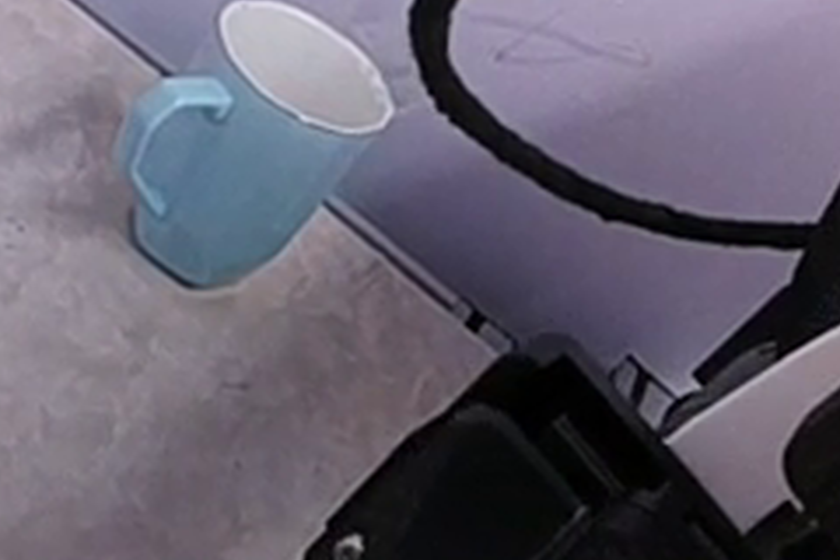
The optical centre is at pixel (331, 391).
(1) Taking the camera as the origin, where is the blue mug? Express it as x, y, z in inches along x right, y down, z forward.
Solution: [-1.4, -3.8, 18.9]
